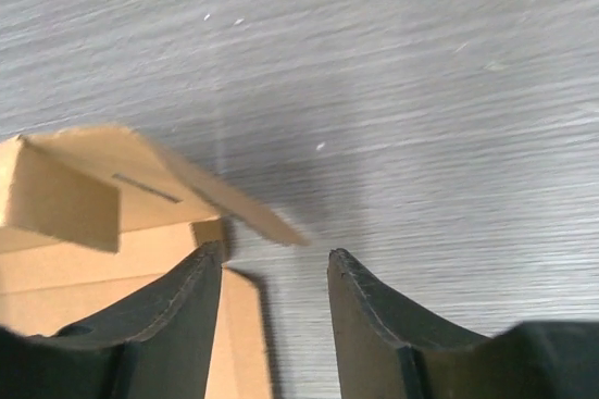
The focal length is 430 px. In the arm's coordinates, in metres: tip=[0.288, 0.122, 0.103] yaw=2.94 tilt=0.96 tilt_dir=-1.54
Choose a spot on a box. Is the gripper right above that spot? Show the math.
Box: pixel (40, 188)
Where the gripper would land: (327, 244)
Error right in the image ≈ -0.063 m
Error up in the image ≈ 0.022 m
Image right, in the arm's axes = (cos(yaw), sin(yaw)) = (cos(2.94), sin(2.94)) = (-0.980, 0.200)
Image up, in the arm's axes = (-sin(yaw), cos(yaw)) = (-0.200, -0.980)
Move = error right × image right + error up × image up = -0.063 × (-0.980, 0.200) + 0.022 × (-0.200, -0.980) = (0.057, -0.034) m
Target = tip + move = (0.288, 0.122) + (0.057, -0.034) = (0.345, 0.088) m
Length of the move = √(0.057² + (-0.034)²) = 0.066 m
Lined up (within 0.02 m)? 0.066 ≥ 0.02, so no
